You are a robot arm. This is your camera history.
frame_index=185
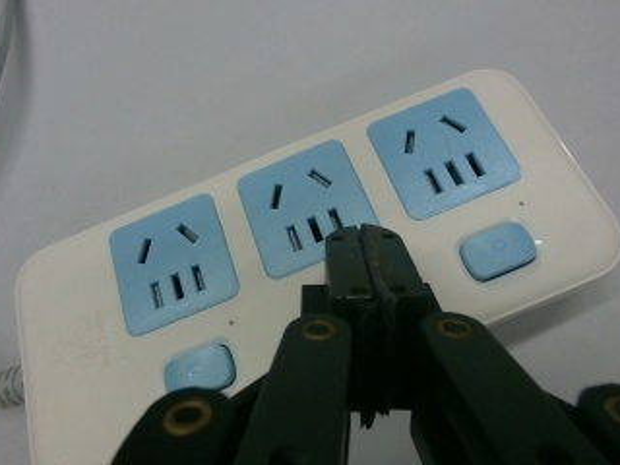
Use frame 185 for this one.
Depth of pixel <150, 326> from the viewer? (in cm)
About 11.6 centimeters.

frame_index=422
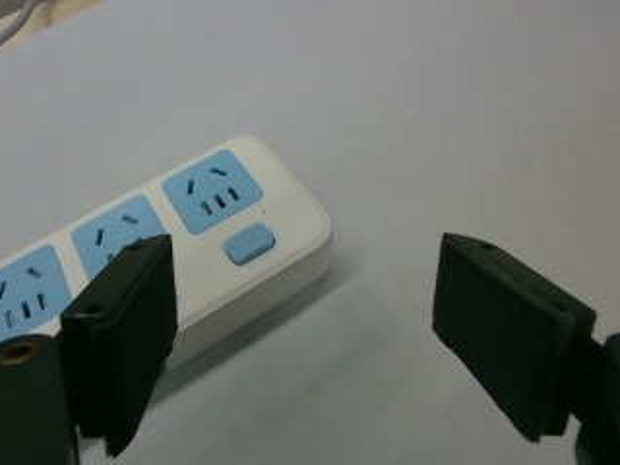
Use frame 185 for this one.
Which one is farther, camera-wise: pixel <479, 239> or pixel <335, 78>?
Pixel <335, 78>.

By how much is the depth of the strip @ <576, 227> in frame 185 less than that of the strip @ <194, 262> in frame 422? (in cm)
4.9 centimeters.

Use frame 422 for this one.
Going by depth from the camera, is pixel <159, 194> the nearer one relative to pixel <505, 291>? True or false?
False.

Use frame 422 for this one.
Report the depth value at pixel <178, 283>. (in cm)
About 15.0 centimeters.

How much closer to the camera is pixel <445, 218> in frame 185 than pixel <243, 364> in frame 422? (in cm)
5.1 centimeters.

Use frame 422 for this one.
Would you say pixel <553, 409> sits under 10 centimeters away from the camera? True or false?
True.

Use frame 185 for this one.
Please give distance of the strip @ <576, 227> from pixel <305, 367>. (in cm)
About 8.5 centimeters.

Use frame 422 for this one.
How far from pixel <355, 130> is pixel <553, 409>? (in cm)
About 17.6 centimeters.

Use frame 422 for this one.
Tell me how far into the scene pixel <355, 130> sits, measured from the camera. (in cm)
About 22.7 centimeters.

